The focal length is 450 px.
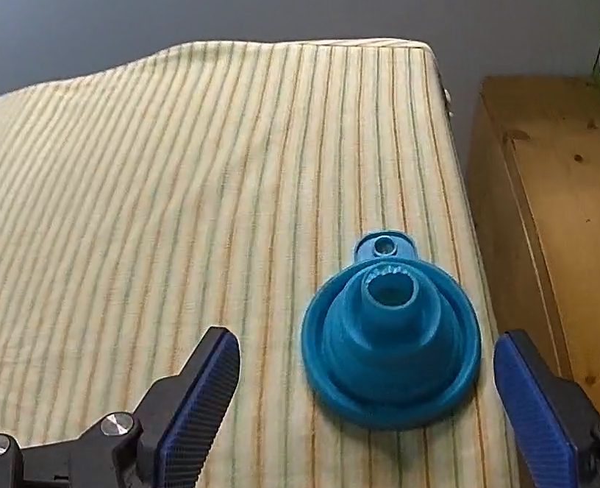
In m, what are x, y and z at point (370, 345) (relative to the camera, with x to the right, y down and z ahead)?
(0.020, 0.030, 0.131)

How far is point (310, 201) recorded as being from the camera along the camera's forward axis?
0.200 m

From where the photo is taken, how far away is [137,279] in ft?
0.629

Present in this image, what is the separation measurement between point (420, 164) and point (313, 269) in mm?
71

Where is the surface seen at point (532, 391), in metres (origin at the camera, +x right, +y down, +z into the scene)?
(0.049, 0.033, 0.085)

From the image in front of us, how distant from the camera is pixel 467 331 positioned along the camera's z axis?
146 mm

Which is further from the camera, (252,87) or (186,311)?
(252,87)

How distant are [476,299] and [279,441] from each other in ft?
0.292

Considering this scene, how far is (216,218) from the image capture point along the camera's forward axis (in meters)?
0.203

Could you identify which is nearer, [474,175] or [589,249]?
[589,249]

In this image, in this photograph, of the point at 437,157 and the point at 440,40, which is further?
the point at 440,40

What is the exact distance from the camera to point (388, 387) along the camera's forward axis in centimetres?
13.6

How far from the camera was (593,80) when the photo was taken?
0.541 m

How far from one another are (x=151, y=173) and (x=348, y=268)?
0.393 ft

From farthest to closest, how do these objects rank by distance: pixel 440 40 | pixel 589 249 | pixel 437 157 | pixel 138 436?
pixel 440 40 → pixel 589 249 → pixel 437 157 → pixel 138 436

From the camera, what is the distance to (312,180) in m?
0.205

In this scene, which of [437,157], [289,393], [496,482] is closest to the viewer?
[496,482]

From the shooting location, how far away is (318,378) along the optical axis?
0.149 meters

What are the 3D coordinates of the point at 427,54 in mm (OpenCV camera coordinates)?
(73, -112, 243)

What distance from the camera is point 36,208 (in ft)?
0.743

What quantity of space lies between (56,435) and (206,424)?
108mm

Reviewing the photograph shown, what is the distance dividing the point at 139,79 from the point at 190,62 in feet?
0.122

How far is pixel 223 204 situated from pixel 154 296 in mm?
53
